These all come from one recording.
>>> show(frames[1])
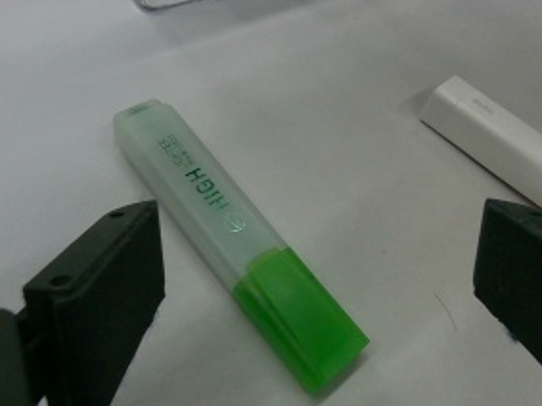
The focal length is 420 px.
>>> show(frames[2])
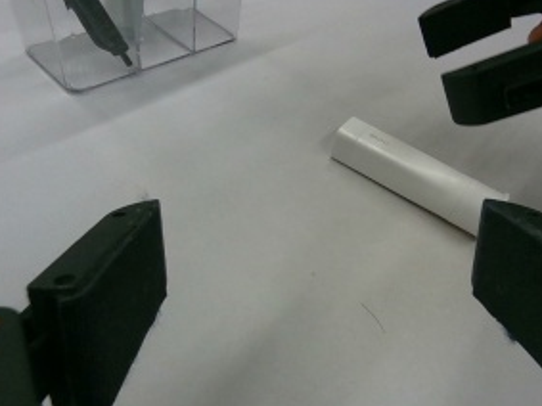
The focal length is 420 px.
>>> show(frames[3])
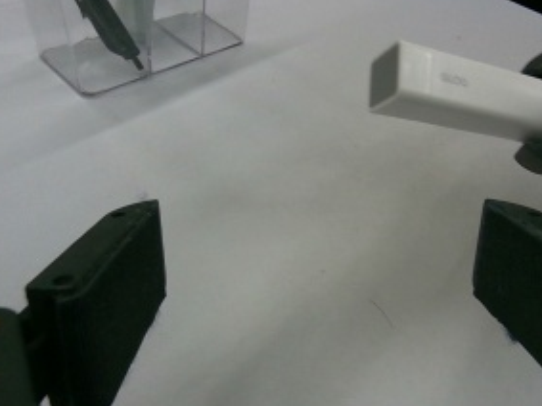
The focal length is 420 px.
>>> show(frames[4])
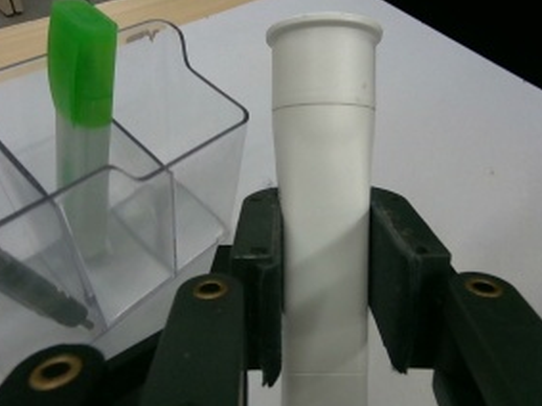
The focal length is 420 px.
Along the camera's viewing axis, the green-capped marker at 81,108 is 0.15m out.
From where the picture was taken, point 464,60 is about 0.41m away.
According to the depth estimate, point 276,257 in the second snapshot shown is 0.18m from the camera.
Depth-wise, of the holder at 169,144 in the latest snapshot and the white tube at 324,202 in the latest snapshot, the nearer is the white tube.
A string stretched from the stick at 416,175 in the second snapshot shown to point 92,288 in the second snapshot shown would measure 0.17m.
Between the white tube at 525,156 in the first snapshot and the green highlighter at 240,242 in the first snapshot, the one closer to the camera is the green highlighter.
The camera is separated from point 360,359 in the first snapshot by 0.13m.
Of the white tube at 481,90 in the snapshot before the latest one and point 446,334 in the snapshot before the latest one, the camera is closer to the white tube at 481,90 in the snapshot before the latest one.
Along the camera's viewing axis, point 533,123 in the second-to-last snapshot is 0.14m out.
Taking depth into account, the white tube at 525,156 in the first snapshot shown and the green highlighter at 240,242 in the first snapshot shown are 0.12m apart.
